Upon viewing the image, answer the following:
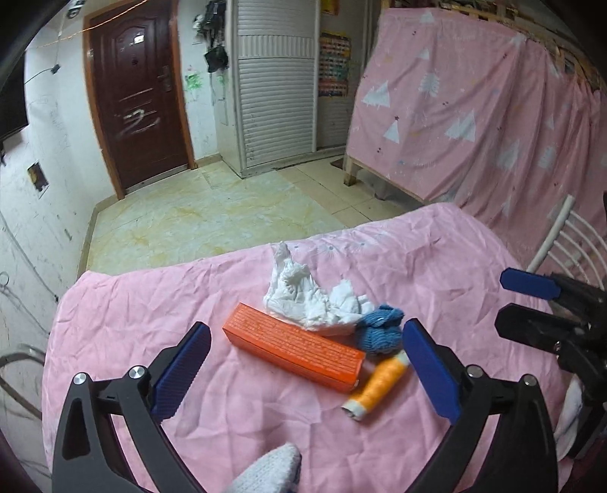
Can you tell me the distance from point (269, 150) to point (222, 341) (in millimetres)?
1981

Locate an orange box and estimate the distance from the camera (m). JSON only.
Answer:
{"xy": [292, 347], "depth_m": 0.136}

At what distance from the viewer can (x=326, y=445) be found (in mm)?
112

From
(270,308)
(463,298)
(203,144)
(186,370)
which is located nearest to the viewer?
(186,370)

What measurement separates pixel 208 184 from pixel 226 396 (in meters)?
2.02

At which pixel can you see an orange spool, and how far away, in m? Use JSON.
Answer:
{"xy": [378, 385], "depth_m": 0.128}

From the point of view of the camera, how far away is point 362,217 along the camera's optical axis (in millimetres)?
1548

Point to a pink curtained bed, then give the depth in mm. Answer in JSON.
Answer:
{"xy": [474, 114], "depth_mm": 828}

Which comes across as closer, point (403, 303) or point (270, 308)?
point (270, 308)

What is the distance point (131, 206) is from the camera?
1.65 metres

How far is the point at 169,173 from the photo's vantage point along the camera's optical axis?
197.9 centimetres

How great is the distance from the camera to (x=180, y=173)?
6.628ft

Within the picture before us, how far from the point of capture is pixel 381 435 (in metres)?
0.11

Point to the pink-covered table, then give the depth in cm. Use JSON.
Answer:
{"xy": [152, 311], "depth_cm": 16.7}

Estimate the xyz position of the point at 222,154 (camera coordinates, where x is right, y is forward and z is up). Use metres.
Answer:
(-0.826, 2.071, 1.048)

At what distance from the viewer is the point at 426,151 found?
1.15m

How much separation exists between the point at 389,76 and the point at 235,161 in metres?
1.43

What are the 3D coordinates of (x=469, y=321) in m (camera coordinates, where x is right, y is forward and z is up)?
(0.151, 0.170, -0.058)

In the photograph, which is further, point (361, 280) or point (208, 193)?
point (208, 193)

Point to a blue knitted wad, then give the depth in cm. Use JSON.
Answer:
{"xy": [381, 330], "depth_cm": 14.7}

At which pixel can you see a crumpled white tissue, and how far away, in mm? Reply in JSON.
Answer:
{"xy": [307, 296], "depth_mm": 170}

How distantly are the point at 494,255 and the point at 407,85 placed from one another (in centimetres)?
140.8

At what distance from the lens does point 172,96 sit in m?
1.50
